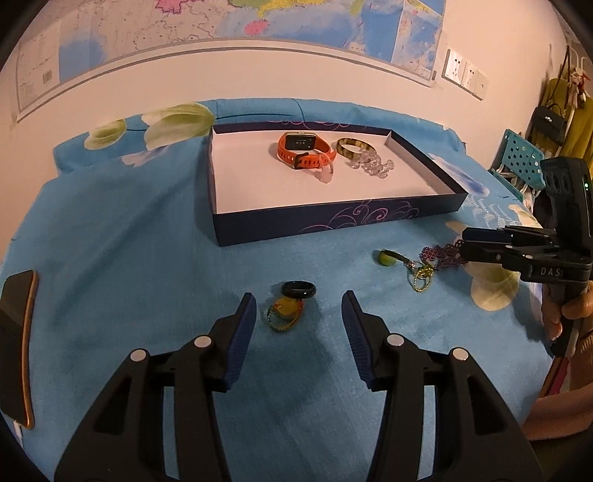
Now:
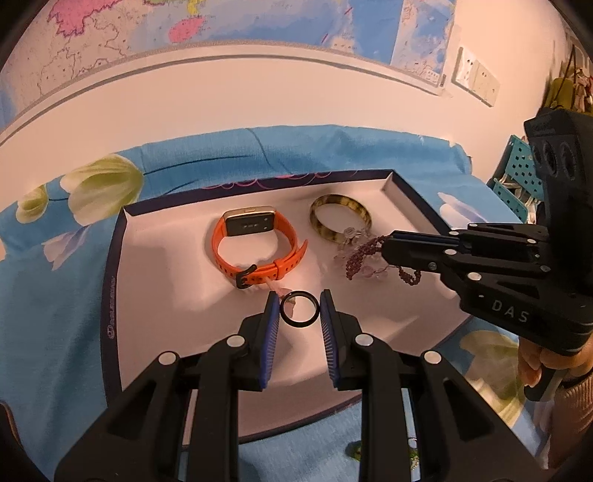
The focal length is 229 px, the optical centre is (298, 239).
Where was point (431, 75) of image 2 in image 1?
[423, 71]
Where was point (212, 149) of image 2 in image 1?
[268, 108]
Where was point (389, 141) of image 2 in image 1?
[391, 118]
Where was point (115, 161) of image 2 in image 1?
[194, 106]
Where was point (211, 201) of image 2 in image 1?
[272, 131]
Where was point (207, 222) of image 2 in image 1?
[269, 143]
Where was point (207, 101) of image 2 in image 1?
[266, 76]
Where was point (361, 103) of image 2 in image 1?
[370, 89]
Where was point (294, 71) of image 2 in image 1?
[324, 63]
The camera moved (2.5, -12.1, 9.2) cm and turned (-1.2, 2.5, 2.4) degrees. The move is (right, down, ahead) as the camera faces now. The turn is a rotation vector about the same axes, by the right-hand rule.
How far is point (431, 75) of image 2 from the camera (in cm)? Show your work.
In image 1: (423, 71)
Lens distortion: too large to triangulate
Depth by eye ≈ 27.4 cm
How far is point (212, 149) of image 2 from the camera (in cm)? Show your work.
In image 1: (268, 108)
Lens distortion: too large to triangulate
Depth by eye ≈ 23.6 cm
